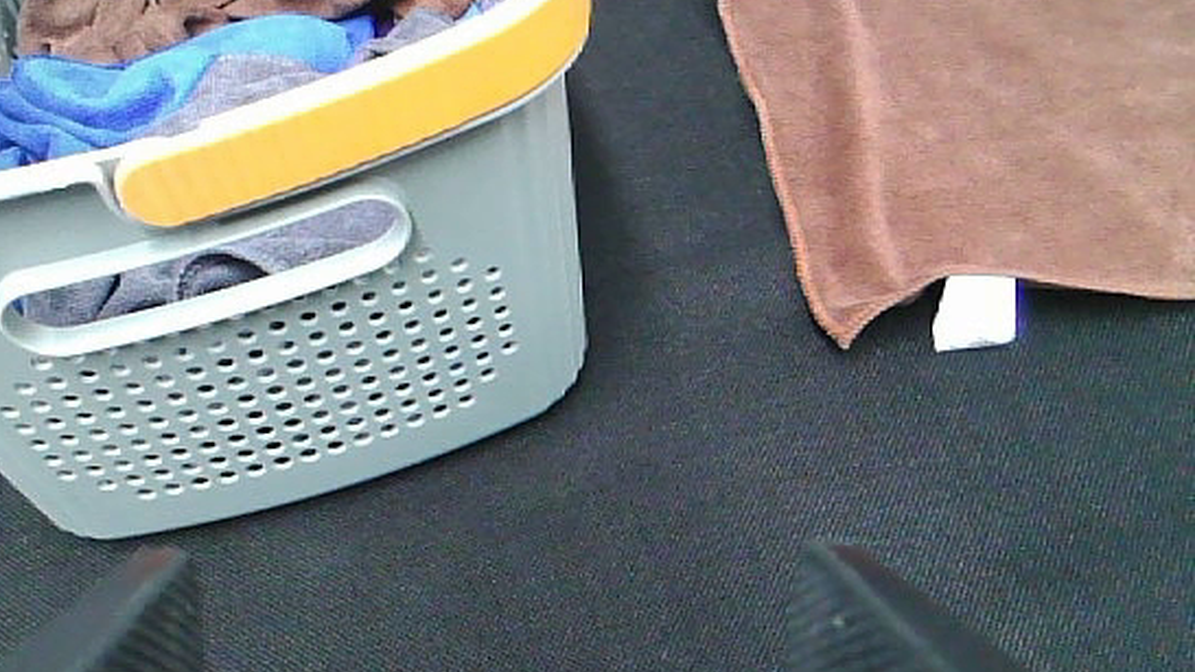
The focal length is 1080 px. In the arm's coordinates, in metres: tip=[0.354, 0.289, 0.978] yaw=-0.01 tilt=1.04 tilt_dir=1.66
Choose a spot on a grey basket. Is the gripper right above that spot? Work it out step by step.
Grey basket: pixel (300, 390)
Spot straight below the gripper: below the image
Offset right in the image ≈ -0.092 m
Offset up in the image ≈ 0.167 m
Image right, in the arm's axes = (cos(yaw), sin(yaw)) = (cos(-0.01), sin(-0.01)) = (1.000, -0.010)
Image up, in the arm's axes = (-sin(yaw), cos(yaw)) = (0.010, 1.000)
Move = offset right * image right + offset up * image up = -0.092 * (1.000, -0.010) + 0.167 * (0.010, 1.000) = (-0.090, 0.168) m
New position = tip + move = (0.354, 0.289) + (-0.090, 0.168) = (0.264, 0.457) m
Length of the move = sqrt((-0.090)^2 + 0.168^2) = 0.191 m
Lined up (within 0.02 m)? 0.191 >= 0.02, so no
